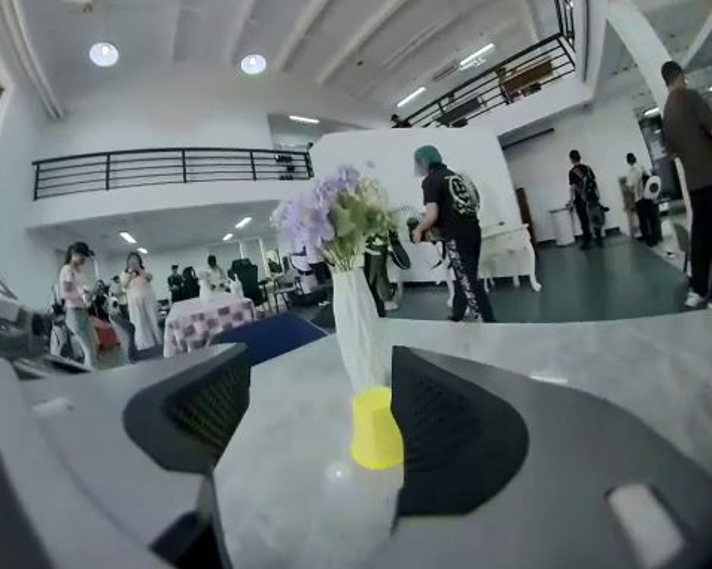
- What's the camera depth reading for point <344, 313>?
- 0.36 meters
- How far away does point <134, 194> sit from the point where this was shot?
- 2.63 meters
- How far away from the viewer does point <361, 161> sit?
- 3.86 meters
